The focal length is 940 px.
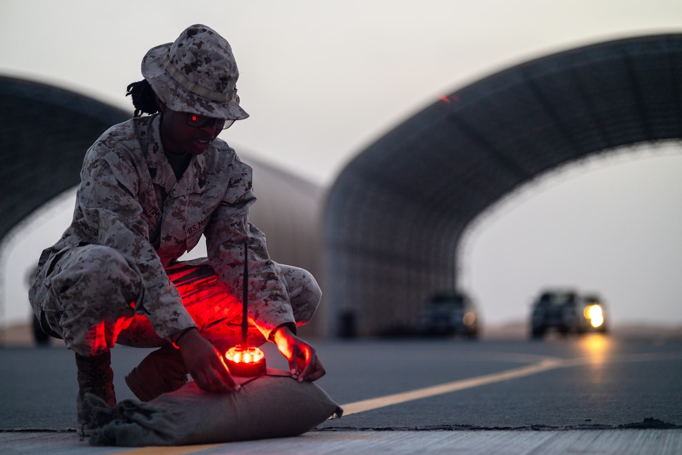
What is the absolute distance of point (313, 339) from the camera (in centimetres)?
3394

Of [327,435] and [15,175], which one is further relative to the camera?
[15,175]

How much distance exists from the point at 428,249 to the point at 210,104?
137 ft

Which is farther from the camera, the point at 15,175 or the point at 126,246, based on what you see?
the point at 15,175

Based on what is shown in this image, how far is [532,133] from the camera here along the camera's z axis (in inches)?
1366

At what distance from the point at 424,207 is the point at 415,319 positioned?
6873 millimetres

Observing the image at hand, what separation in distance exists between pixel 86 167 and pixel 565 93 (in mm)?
28515

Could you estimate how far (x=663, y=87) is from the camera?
30547 millimetres

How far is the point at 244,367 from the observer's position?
10.7 ft

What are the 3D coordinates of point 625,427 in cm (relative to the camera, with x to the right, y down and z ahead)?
(106, 74, 349)

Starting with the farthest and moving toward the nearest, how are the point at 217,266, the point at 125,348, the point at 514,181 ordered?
1. the point at 514,181
2. the point at 125,348
3. the point at 217,266

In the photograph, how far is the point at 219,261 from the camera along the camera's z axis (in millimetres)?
3719

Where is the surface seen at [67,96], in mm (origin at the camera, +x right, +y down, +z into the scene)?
(-7664, -3652, 26266)

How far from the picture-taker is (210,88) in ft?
11.0

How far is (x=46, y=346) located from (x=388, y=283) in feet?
54.6

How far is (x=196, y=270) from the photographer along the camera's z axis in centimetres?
378

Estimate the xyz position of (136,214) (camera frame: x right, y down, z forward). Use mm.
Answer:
(-726, -44, 3326)

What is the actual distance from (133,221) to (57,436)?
915 millimetres

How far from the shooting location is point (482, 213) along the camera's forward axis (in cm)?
4556

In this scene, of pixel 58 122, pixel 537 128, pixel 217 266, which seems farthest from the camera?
pixel 537 128

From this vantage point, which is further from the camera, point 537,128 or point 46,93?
point 537,128

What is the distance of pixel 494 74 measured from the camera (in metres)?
28.5

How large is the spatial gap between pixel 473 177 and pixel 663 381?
32.3 metres
